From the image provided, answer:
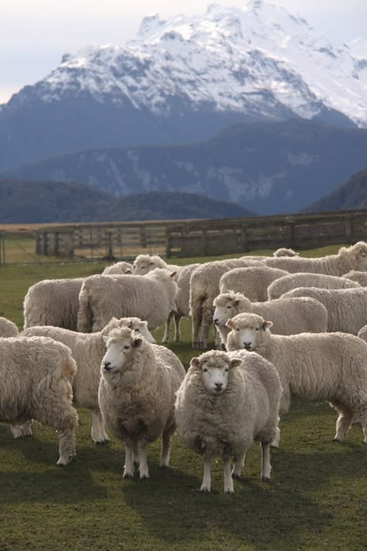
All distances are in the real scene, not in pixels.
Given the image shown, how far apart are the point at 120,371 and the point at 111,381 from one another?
0.14m

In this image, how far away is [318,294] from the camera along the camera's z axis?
44.7 feet

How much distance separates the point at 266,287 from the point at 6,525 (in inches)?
330

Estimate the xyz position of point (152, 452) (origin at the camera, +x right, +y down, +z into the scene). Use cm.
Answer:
(-35, 202, 1052)

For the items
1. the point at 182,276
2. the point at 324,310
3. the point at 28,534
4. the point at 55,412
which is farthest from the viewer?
the point at 182,276

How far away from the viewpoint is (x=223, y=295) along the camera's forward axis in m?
13.1

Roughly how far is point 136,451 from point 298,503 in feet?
6.25

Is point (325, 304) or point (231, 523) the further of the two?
point (325, 304)

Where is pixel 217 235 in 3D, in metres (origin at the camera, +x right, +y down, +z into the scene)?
(1.33, -1.55, 35.38)

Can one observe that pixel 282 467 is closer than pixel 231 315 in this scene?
Yes

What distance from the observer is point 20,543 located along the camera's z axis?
7.66 metres

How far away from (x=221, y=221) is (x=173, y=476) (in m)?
30.8

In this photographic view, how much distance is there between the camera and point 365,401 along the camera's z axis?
10508 millimetres

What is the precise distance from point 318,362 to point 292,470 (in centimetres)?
144

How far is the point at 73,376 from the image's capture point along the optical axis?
1009 cm

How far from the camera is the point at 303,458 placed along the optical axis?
10031 millimetres

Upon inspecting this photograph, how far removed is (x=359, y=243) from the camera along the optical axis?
18.0m

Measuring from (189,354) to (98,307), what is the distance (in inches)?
82.1

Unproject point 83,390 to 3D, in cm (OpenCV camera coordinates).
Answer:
(-117, 135, 1073)

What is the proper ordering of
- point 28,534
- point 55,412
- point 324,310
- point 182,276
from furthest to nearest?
point 182,276, point 324,310, point 55,412, point 28,534

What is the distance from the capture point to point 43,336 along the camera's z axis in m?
10.8

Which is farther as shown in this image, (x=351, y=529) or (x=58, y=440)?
(x=58, y=440)

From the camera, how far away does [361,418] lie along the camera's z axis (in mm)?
10516
